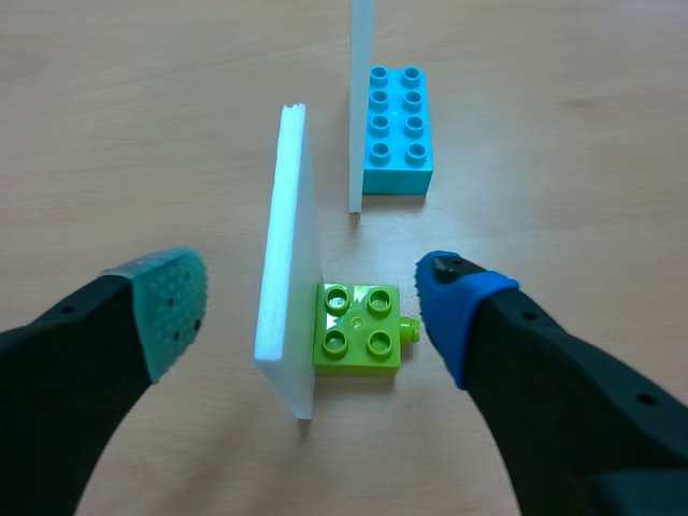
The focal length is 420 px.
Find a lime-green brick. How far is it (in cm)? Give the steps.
Location: (361, 332)
Endpoints: (364, 374), (367, 285)
Size in the image = sqrt((367 - 364)^2 + (374 - 285)^2) = 89 px
Real size: about 3.5 cm
Distance = focal length * real size / size in the image = 420 * 3.5 / 89 = 16.5 cm
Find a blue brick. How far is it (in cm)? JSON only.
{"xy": [398, 163], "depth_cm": 19.0}
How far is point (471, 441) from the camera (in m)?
0.162
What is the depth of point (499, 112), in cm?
23.2
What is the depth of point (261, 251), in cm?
19.9
